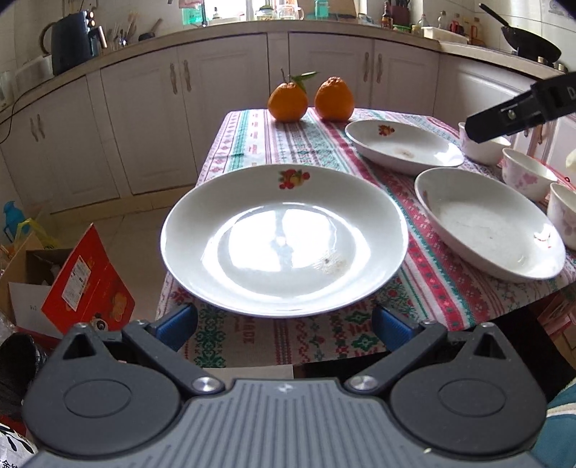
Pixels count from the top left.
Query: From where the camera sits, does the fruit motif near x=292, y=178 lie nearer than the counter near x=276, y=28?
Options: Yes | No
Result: Yes
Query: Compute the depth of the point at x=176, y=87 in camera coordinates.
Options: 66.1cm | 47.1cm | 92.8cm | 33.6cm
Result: 92.8cm
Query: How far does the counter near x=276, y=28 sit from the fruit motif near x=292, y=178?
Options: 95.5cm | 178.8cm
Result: 95.5cm
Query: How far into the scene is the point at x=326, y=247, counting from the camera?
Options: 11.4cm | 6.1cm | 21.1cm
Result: 21.1cm
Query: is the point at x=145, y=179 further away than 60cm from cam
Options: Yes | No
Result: Yes
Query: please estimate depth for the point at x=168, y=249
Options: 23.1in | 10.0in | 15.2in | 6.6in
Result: 6.6in
